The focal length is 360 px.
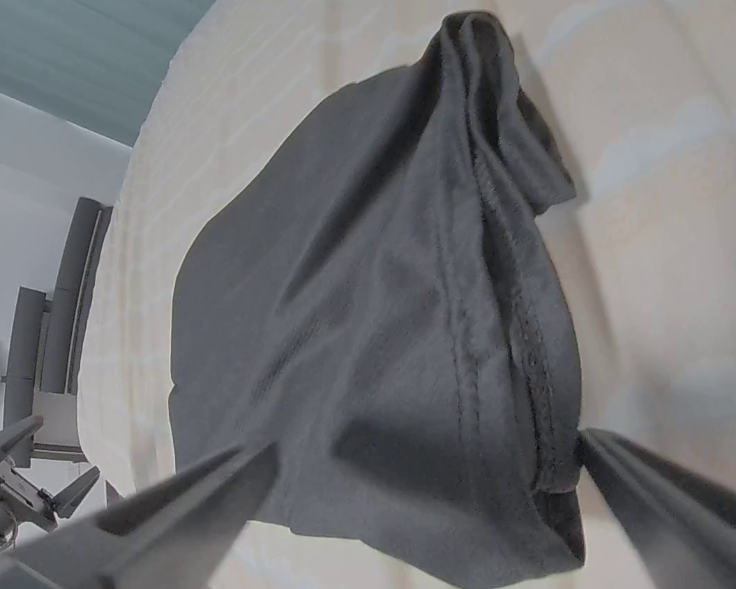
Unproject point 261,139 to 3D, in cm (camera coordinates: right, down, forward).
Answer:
(-10.4, -14.3, 32.0)

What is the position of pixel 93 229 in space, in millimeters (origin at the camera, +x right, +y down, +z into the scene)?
(-1749, -363, 2002)

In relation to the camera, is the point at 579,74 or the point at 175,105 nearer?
the point at 579,74

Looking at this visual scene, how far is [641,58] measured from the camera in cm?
9.7

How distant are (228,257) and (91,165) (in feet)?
8.280

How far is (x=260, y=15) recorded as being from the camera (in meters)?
0.479

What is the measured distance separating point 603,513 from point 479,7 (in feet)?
0.798

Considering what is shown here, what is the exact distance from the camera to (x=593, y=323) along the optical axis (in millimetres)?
103

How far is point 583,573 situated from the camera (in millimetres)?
90

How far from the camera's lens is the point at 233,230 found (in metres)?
0.267

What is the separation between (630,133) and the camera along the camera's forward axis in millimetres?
99

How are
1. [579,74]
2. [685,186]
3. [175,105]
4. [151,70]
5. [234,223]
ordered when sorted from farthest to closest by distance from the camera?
[151,70]
[175,105]
[234,223]
[579,74]
[685,186]

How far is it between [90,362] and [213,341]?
2.678ft

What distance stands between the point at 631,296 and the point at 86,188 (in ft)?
8.916

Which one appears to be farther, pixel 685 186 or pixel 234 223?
pixel 234 223

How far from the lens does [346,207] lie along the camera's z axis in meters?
0.173

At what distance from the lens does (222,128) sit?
0.420 metres

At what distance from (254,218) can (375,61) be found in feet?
0.444

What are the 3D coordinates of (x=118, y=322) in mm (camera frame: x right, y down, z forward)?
(-452, 57, 600)

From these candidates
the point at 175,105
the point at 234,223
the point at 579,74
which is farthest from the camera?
the point at 175,105

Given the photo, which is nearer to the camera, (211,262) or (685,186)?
(685,186)

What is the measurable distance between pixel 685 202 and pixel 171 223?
21.30 inches

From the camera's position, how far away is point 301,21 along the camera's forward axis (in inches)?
13.40
